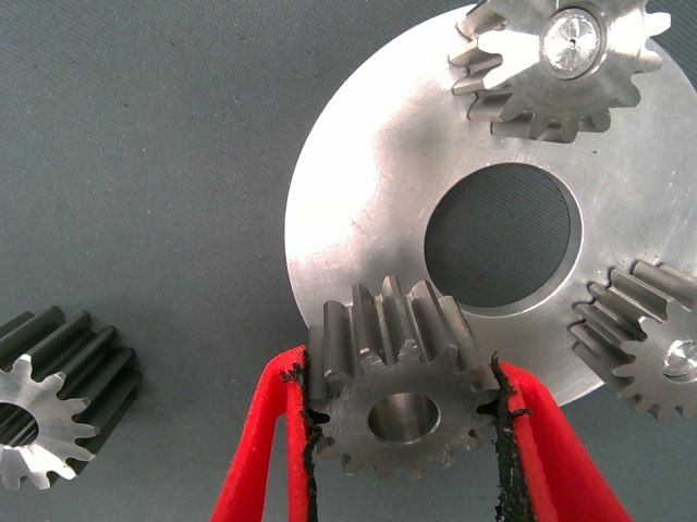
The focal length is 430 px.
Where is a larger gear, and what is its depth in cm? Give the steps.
Location: (550, 64)
Edges: (468, 71), (650, 71)
Apparent size = 650 − 468 = 182 px
Actual size ≈ 4.3 cm
Depth = focal length × actual size / apparent size = 430 × 4.3 / 182 = 10.2 cm
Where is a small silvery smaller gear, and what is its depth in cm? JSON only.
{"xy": [637, 332], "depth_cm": 12.2}
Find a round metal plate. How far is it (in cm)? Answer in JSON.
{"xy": [393, 141], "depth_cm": 12.6}
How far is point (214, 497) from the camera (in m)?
0.177
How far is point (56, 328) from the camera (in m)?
0.142
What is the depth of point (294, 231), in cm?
13.4
